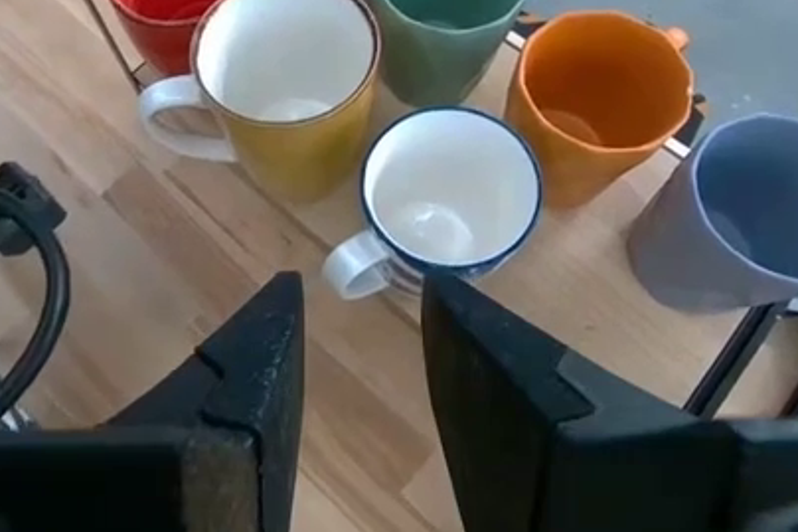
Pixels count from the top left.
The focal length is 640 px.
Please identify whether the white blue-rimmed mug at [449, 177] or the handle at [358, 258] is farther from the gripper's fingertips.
The white blue-rimmed mug.
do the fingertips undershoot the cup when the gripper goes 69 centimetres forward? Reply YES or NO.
NO.
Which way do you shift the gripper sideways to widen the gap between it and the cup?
Left.
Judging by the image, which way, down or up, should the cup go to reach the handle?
Down.
